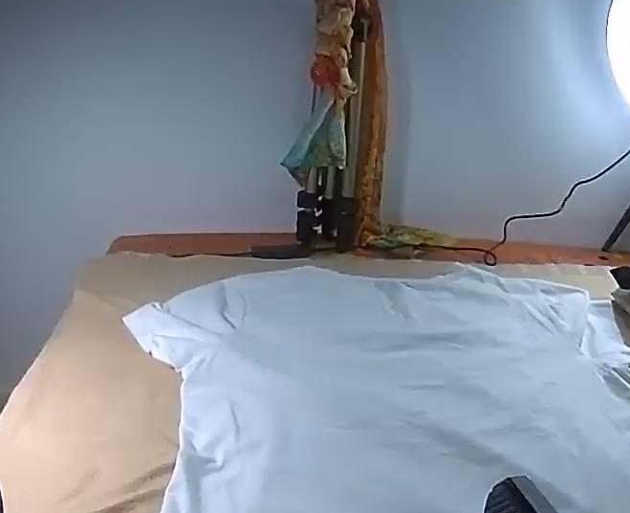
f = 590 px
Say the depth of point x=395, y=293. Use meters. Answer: 0.651 meters
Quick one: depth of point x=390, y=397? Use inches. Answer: 19.3 inches
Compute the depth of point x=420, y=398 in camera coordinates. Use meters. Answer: 0.490 meters
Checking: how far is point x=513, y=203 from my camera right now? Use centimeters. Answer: 81.4 centimeters
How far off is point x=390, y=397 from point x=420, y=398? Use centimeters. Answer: 2.6 centimeters
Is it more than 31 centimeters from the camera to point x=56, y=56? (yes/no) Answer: yes
